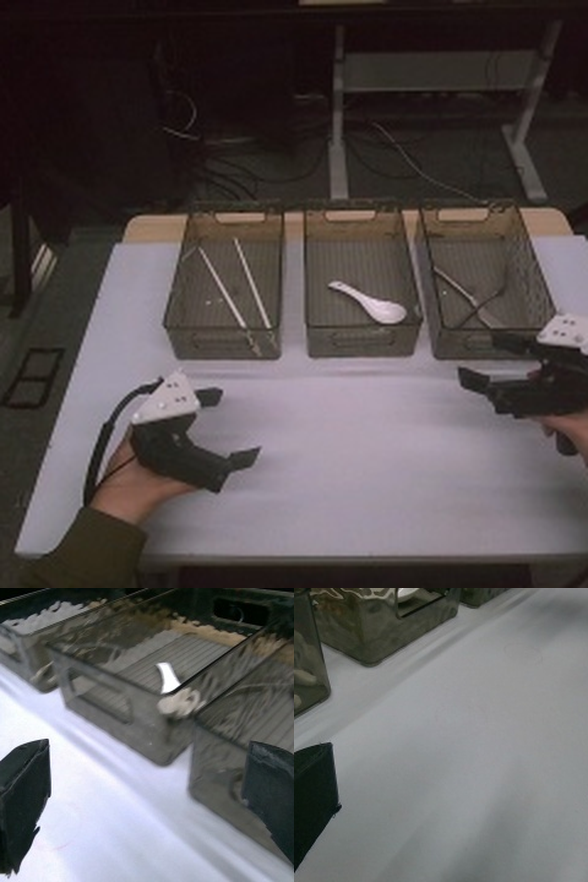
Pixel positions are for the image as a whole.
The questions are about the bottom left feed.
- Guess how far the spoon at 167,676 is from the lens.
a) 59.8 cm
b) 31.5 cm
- b
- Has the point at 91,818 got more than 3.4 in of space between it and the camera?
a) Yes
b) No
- a
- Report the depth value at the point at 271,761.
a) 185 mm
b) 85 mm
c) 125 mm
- b
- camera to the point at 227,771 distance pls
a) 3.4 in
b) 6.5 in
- b
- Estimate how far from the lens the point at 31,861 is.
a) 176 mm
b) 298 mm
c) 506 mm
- a
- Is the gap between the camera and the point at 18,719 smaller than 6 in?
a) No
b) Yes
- a
